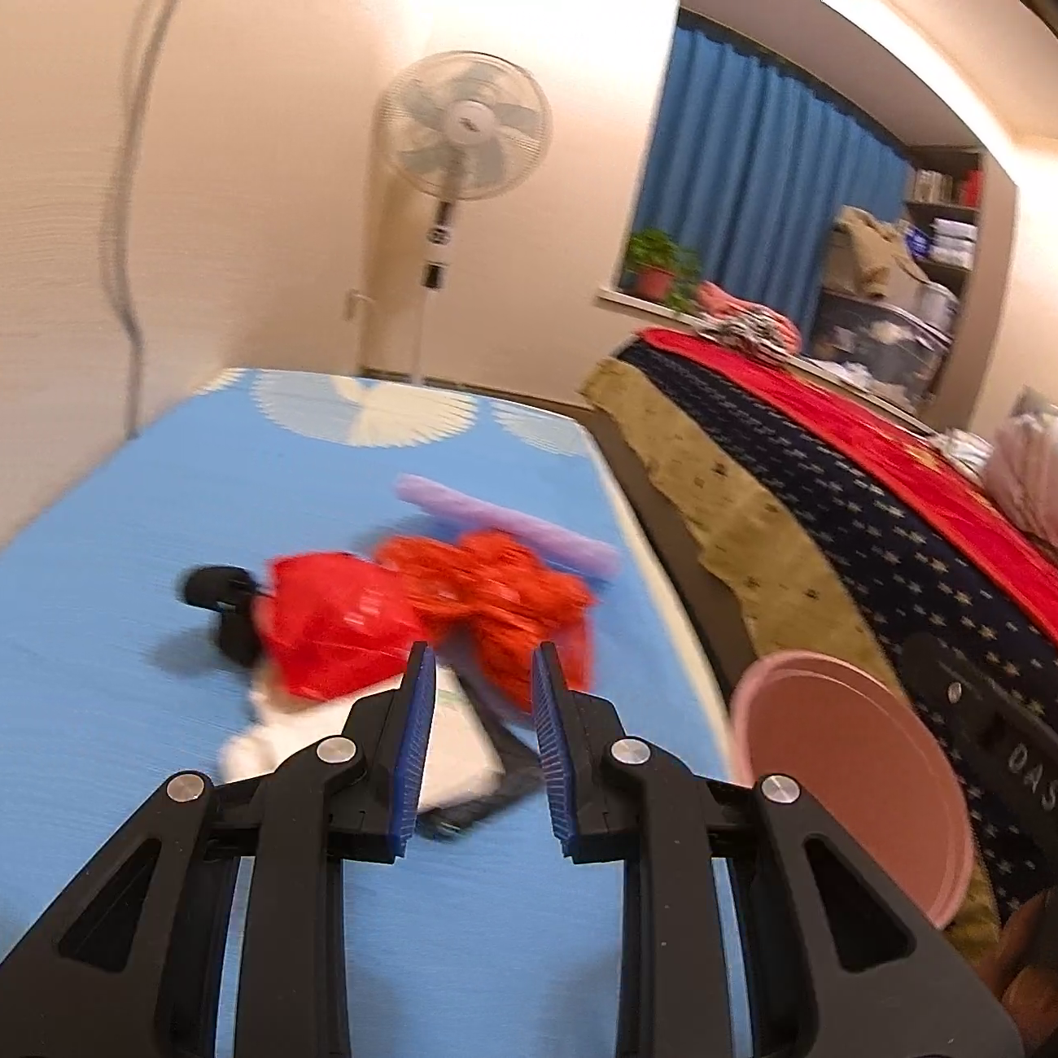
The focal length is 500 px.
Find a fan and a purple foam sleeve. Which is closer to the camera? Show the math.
Fan: at (465, 119), depth ≈ 92.5 cm
Purple foam sleeve: at (596, 560), depth ≈ 29.1 cm
Depths: 29.1 < 92.5
Answer: purple foam sleeve
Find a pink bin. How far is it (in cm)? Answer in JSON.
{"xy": [812, 718], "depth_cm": 34.5}
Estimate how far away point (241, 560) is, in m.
0.29
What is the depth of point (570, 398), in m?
1.74
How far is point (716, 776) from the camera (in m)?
0.20
